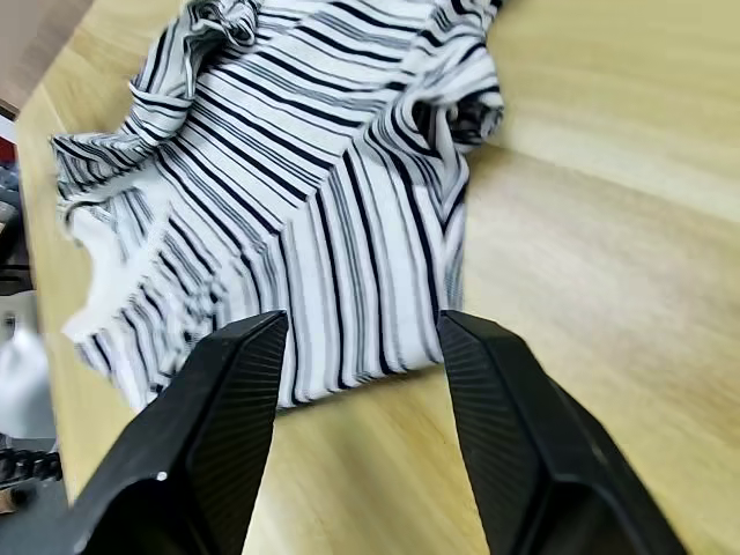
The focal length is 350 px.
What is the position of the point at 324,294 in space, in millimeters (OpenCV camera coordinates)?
(-20, -1, 156)

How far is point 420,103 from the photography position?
0.452 feet

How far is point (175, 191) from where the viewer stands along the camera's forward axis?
0.820ft

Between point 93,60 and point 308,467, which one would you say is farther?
point 93,60

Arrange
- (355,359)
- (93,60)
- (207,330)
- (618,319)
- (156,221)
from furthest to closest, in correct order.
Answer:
1. (93,60)
2. (156,221)
3. (207,330)
4. (355,359)
5. (618,319)

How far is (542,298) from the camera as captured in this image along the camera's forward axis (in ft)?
0.397

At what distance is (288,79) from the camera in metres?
0.224

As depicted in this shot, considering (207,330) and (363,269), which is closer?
(363,269)

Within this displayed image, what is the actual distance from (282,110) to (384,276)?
0.145 meters

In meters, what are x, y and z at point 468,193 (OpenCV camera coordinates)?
(0.039, -0.041, 0.139)

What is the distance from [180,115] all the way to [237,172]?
0.327 ft

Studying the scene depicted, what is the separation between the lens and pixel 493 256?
130mm

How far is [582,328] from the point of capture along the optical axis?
11.4 centimetres

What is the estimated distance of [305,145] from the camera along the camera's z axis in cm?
19.8

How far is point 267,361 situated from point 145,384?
159mm

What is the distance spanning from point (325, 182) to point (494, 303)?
103 mm

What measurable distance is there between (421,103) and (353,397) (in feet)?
0.391

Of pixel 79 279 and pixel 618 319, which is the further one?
pixel 79 279

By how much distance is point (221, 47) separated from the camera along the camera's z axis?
0.917 ft

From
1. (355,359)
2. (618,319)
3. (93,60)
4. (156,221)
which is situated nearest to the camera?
(618,319)

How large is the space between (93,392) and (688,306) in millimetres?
313

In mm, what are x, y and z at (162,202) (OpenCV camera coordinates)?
(-149, -68, 254)

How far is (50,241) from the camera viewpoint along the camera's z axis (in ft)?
1.178
